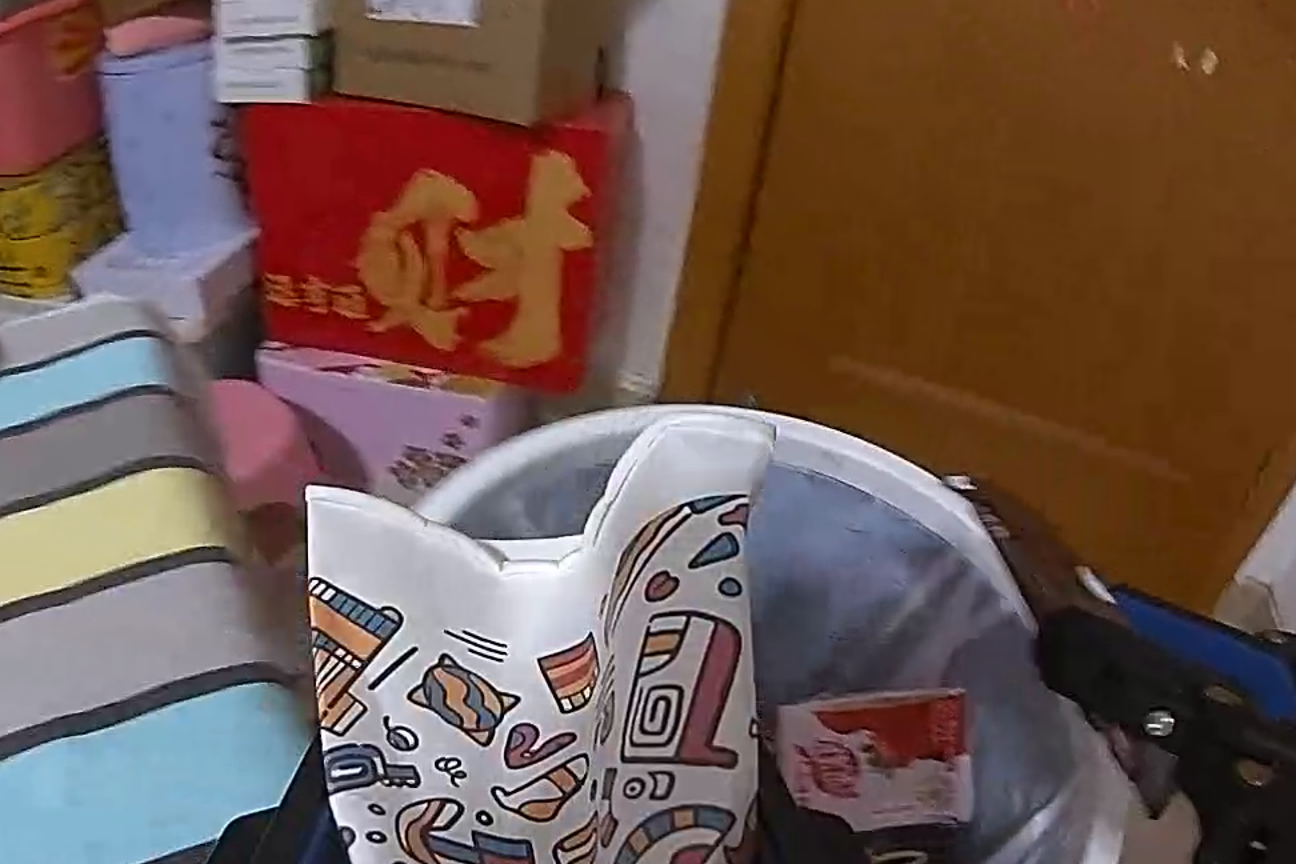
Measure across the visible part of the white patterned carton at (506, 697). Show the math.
Actual span: about 5.2 cm
Opposite edges: (317, 687), (755, 711)
Apparent span = sqrt((755 - 317)^2 + (711 - 687)^2) = 439 px
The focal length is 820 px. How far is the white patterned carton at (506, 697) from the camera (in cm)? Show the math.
Distance from the camera = focal length * actual span / apparent span = 820 * 5.2 / 439 = 9.7 cm
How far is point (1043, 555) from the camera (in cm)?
16.0
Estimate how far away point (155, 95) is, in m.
0.728
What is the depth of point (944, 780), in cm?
25.3
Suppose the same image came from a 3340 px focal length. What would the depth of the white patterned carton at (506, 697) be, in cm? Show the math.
Distance from the camera = focal length * actual span / apparent span = 3340 * 5.2 / 439 = 39.6 cm
